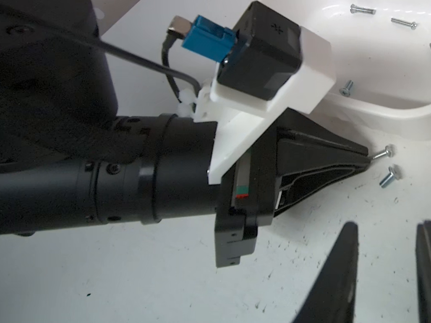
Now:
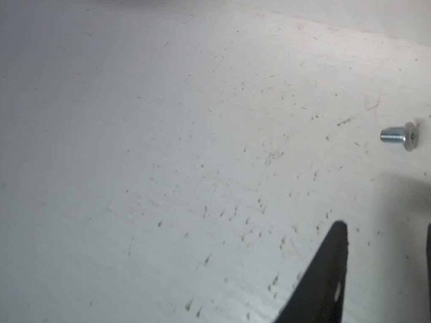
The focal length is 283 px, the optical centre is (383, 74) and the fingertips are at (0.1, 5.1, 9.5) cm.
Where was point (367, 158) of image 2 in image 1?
[373, 210]
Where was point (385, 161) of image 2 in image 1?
[382, 212]
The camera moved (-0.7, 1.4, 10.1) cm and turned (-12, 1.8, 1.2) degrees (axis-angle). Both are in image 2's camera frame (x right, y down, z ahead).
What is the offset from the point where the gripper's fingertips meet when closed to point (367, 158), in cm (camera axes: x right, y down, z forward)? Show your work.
In image 1: (373, 210)
Lens distortion: small, but non-square pixels can throw off triangulation
Depth by eye ≈ 13.5 cm
Right of the camera ≈ -0.8 cm
Down from the camera ≈ 3.8 cm
From the fingertips = (right, down, depth) - fingertips = (-0.8, 3.8, 13.5) - (0.1, 5.1, 9.5) = (-0.9, -1.3, 4.0) cm
Between the fingers? no
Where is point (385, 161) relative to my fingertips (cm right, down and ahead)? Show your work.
In image 1: (382, 212)
Lens distortion: small, but non-square pixels can throw off triangulation
Depth by eye ≈ 13.3 cm
Right of the camera ≈ 0.1 cm
Down from the camera ≈ 3.8 cm
From the fingertips = (right, down, depth) - fingertips = (0.1, 3.8, 13.3) - (0.1, 5.1, 9.5) = (0.0, -1.3, 3.8) cm
Between the fingers? no
